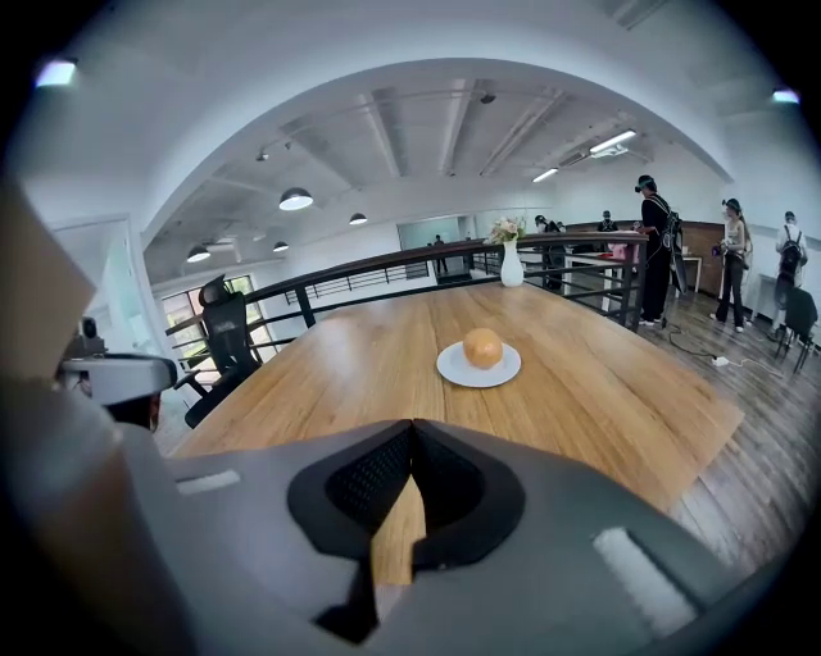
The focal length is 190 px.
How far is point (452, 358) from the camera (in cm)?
37.6
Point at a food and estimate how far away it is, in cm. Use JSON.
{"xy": [482, 345], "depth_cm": 30.9}
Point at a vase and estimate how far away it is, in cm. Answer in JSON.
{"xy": [511, 265], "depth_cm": 79.3}
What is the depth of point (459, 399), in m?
0.28
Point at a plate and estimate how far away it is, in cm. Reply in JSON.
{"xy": [454, 368], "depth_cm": 34.2}
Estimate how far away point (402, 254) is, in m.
1.04
